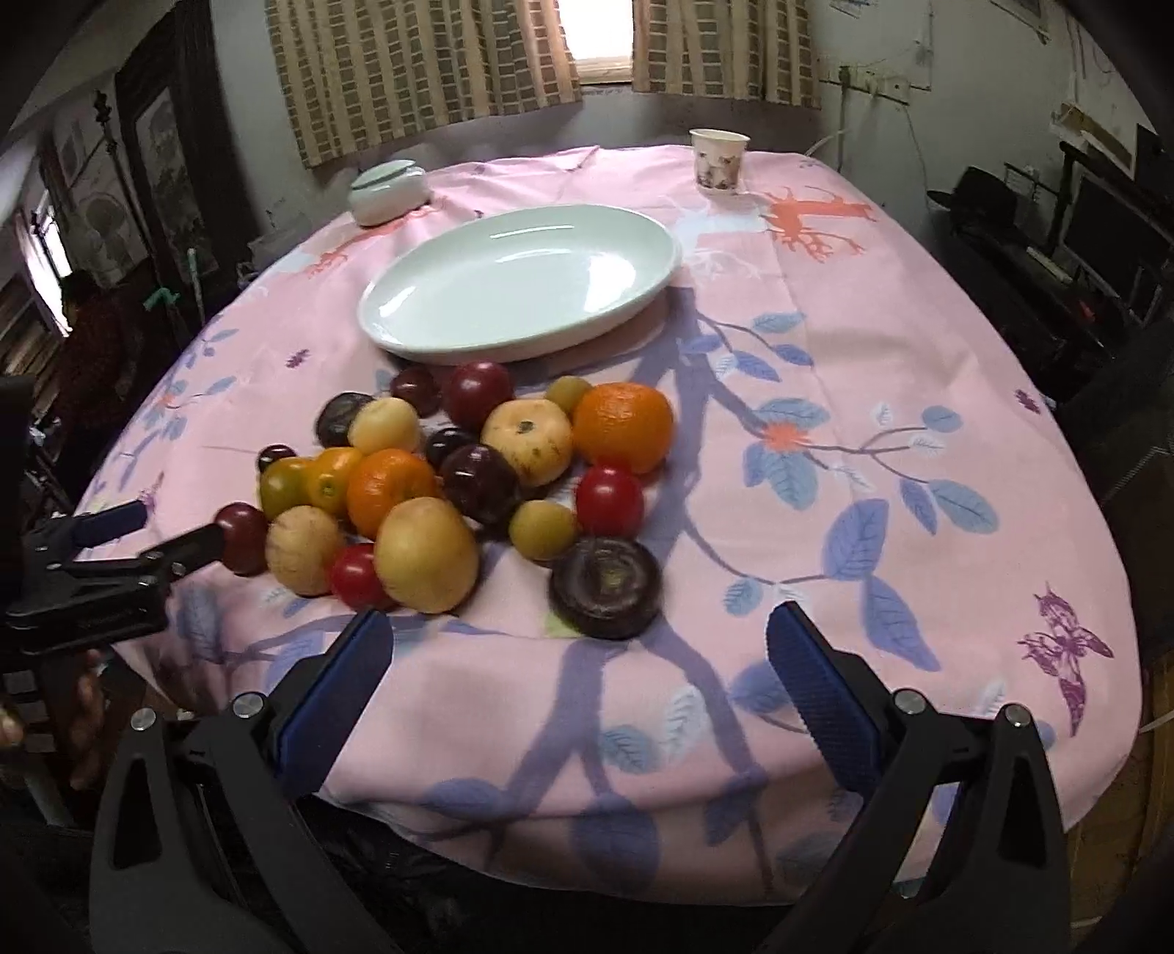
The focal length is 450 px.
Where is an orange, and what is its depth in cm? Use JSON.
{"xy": [625, 425], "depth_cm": 19.2}
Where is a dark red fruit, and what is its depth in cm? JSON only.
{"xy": [478, 385], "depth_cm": 22.5}
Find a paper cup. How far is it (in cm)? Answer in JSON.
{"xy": [719, 150], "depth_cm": 41.6}
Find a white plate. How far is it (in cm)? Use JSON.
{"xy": [527, 282], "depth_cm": 34.3}
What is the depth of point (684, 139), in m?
0.950
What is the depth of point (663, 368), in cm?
26.4
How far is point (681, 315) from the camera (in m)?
0.298
